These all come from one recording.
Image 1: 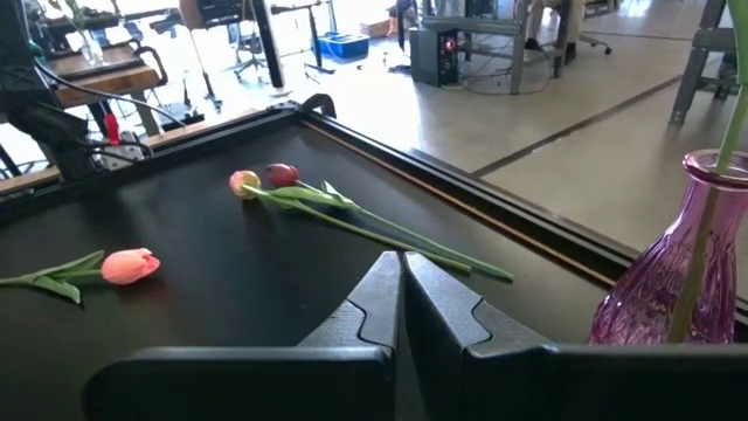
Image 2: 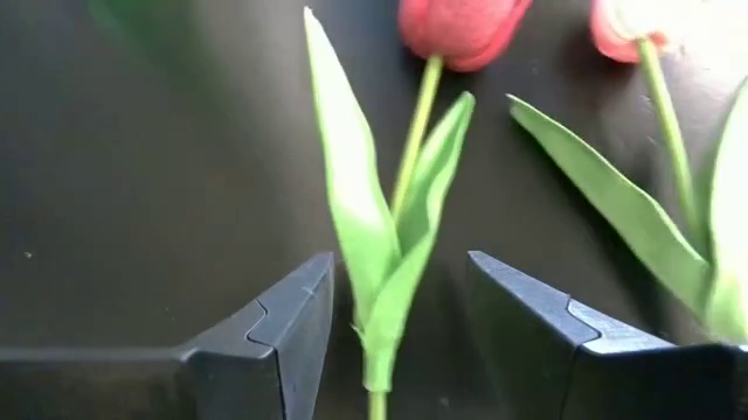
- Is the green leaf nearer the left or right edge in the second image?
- right
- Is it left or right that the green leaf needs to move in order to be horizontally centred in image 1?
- right
